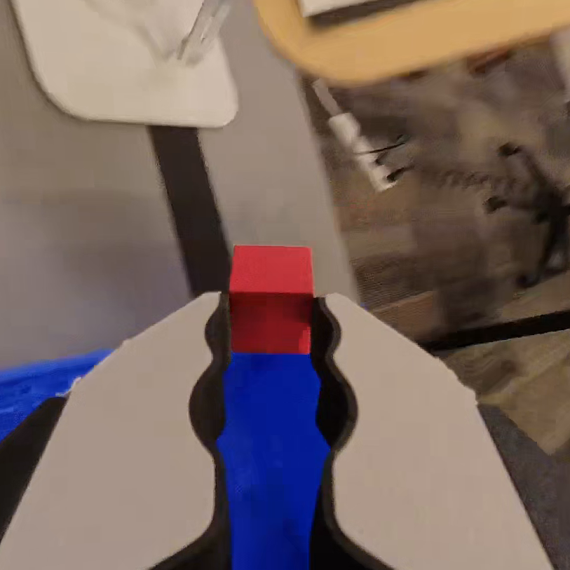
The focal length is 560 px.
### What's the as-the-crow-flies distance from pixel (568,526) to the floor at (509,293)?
259.9 centimeters

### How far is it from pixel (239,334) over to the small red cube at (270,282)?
1.6 centimeters

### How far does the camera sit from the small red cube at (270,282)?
13.6 centimeters

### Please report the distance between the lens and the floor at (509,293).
249.6 centimeters

